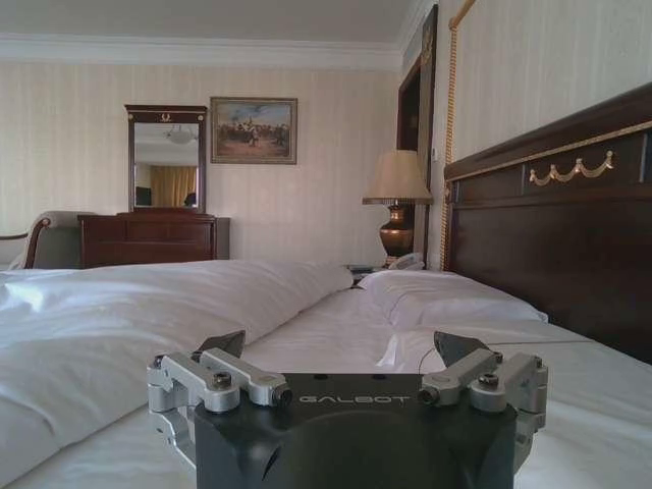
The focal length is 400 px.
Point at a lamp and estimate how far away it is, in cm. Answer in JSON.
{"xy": [397, 187], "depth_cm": 230.9}
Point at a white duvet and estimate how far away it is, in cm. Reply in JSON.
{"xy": [83, 331], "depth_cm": 64.8}
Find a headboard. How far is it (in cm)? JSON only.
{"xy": [548, 226], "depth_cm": 112.6}
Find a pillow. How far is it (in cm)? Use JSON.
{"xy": [413, 300], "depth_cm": 124.0}
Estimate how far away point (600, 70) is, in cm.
98.2
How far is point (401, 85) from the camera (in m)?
3.496
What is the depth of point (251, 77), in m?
3.648
